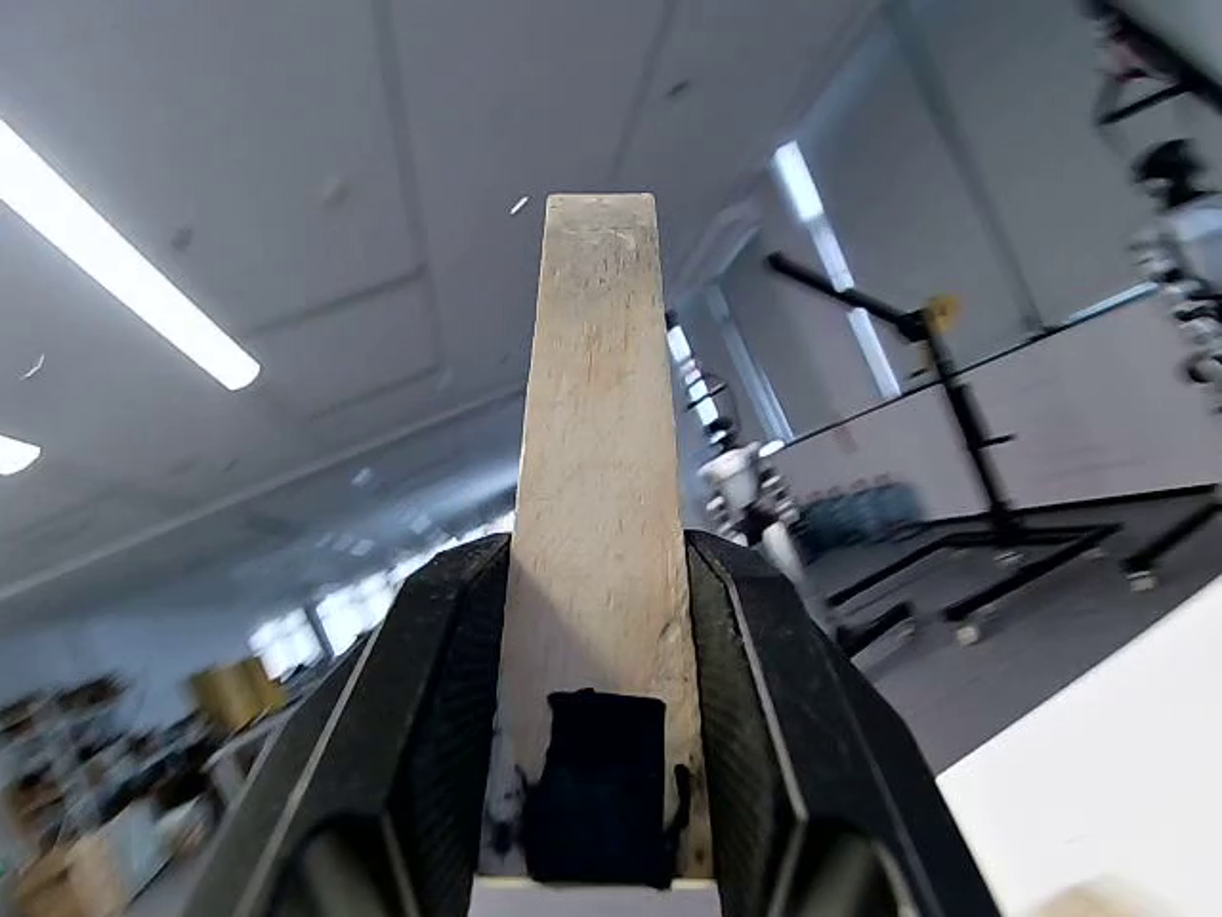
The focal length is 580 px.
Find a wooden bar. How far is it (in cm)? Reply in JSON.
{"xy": [598, 402], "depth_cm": 10.4}
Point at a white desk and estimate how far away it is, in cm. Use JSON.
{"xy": [1127, 736], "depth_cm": 45.6}
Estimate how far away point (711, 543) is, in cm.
8.9
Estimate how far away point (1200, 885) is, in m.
0.317
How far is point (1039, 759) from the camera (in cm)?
47.6
